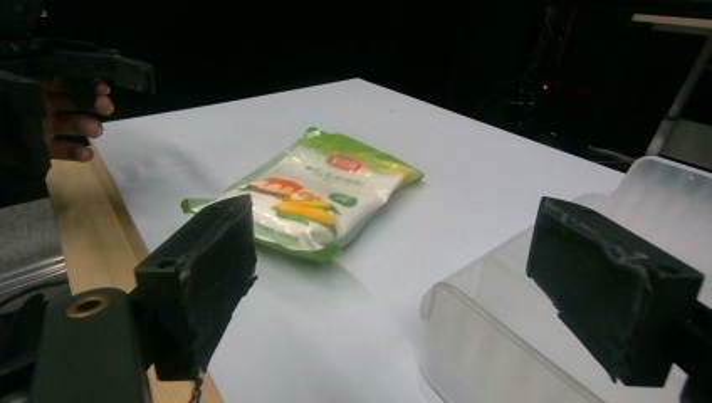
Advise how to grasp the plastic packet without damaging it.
Grip it gently, avoid puncturing it.
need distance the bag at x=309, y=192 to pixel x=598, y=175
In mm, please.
366 millimetres
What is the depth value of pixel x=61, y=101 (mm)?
327 millimetres
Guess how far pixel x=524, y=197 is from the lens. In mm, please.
397 millimetres
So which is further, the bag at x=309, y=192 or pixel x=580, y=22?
Pixel x=580, y=22
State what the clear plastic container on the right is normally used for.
It is normally used for holding or storing items.
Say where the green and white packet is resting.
The green and white packet is on the white tabletop.
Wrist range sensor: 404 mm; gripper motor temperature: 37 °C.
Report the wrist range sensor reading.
404 mm
